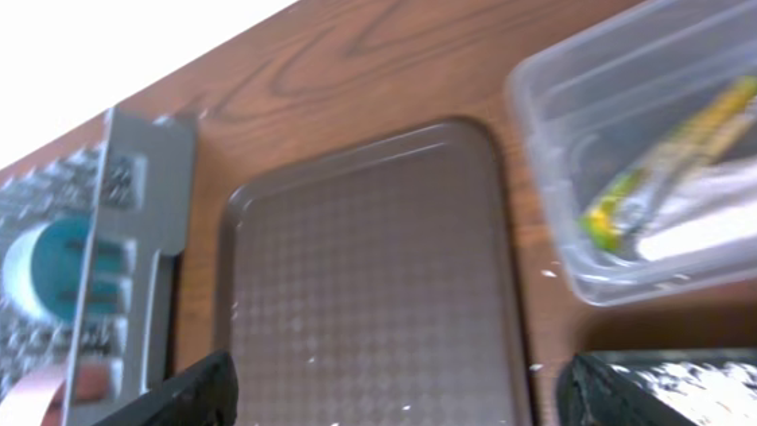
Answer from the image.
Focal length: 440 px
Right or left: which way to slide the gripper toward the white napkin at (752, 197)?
Right, as far as I can tell.
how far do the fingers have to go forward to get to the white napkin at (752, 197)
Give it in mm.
158 mm in the pointing direction.
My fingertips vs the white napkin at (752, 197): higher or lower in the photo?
The fingertips are lower in the photo.
